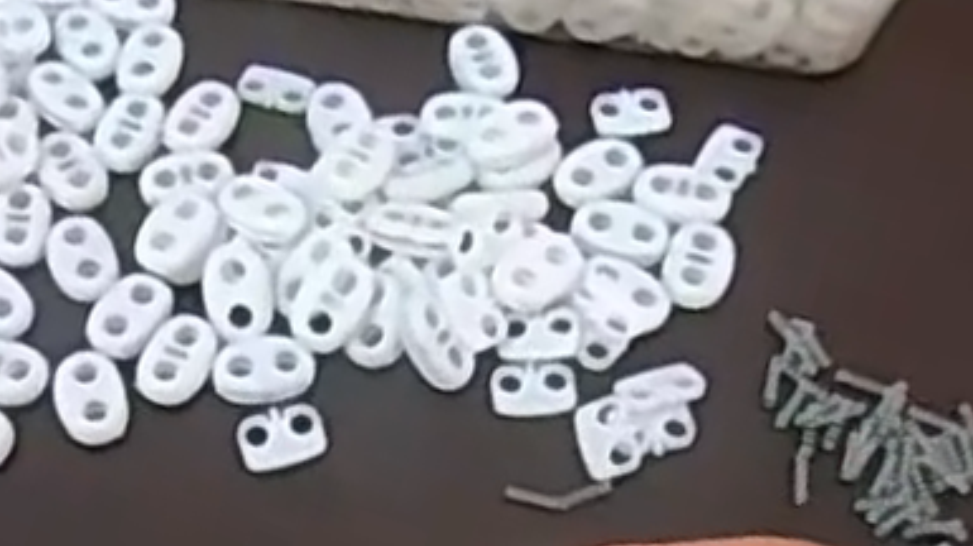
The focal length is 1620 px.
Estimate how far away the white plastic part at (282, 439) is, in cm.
35.2
